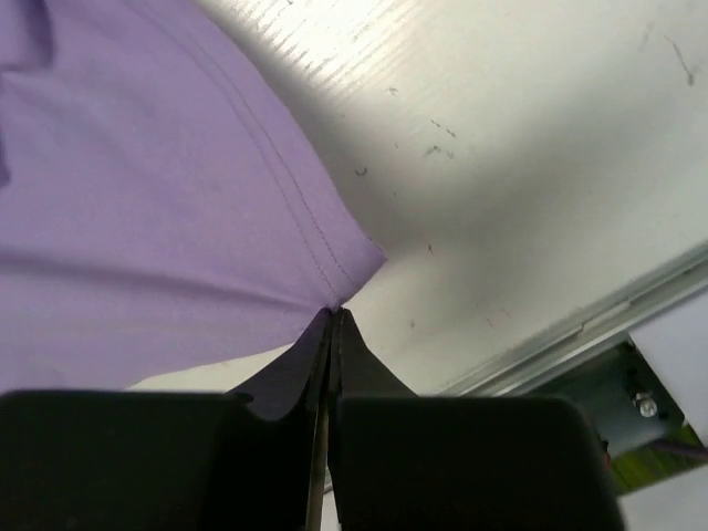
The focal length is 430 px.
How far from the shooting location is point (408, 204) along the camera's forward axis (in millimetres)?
244

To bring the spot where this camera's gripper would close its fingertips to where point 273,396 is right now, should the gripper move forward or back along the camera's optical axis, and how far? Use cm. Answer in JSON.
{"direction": "back", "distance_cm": 7.4}

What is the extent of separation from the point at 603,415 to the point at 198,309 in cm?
26.8

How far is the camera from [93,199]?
259 millimetres

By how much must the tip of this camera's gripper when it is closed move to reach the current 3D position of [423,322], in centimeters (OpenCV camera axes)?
(4.9, 1.5, 12.3)

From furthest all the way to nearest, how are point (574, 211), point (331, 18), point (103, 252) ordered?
point (103, 252) → point (574, 211) → point (331, 18)

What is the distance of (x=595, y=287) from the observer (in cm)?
25.0

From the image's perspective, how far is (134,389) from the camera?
308mm

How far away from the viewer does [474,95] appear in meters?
0.219

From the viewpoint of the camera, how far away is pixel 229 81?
22.0 centimetres

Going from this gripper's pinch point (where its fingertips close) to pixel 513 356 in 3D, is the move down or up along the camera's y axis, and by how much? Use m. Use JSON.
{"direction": "down", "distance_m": 0.037}

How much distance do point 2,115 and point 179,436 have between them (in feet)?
0.974

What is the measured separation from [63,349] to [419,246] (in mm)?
259

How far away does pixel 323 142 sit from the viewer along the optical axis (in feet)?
0.776

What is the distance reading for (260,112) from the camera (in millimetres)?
222

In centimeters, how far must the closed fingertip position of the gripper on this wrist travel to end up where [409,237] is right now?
11.5

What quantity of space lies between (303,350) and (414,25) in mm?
180

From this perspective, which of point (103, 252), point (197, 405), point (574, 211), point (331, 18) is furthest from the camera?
point (103, 252)

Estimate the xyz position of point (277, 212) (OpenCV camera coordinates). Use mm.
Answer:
(-43, -33, 244)

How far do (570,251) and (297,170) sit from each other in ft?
0.521

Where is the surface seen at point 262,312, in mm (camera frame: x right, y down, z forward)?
(-56, 25, 266)

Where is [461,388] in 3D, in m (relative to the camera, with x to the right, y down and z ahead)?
(0.071, 0.077, 0.286)

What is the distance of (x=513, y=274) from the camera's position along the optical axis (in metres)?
0.253

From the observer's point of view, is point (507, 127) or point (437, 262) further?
point (437, 262)

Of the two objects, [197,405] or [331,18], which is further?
[331,18]

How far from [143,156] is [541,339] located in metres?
0.259

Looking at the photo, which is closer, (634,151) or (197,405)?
(197,405)
